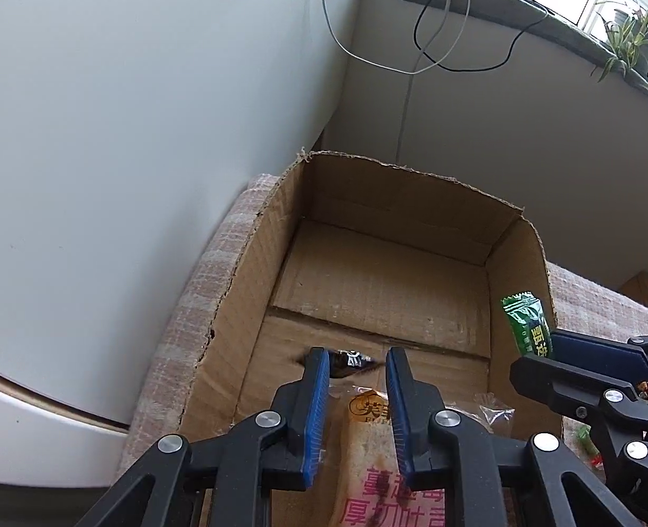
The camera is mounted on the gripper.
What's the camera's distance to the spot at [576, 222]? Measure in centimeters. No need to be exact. That's 59 cm.
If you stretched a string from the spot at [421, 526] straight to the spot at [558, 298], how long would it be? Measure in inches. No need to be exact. roughly 9 in
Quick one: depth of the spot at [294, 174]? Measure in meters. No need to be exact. 0.20 m, roughly.
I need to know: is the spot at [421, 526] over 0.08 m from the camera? Yes
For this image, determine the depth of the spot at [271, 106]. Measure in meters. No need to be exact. Around 0.28 m.
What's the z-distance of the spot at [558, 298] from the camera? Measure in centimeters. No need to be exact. Its depth is about 23 cm.
